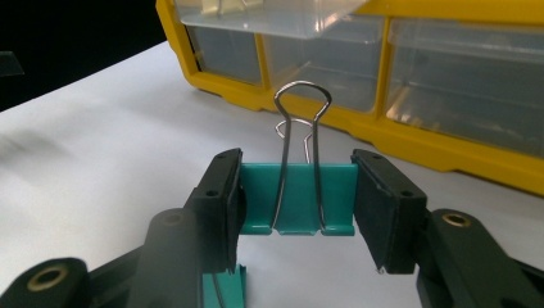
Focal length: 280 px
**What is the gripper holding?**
The gripper is holding a teal binder clip with metal wire handles.

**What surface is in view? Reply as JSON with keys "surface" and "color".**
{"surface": "smooth flat surface", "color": "white"}

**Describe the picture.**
A black gripper holds a teal binder clip above a white surface, with another teal item below it and a yellow-framed organizer with clear compartments behind.

**If I'm looking through this camera, how far away is the clip at pixel x=297, y=196?**
~9.1 cm

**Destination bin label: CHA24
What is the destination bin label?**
The destination bin label is CHA24.

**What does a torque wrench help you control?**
A torque wrench helps you control how tightly a bolt or nut is turned.

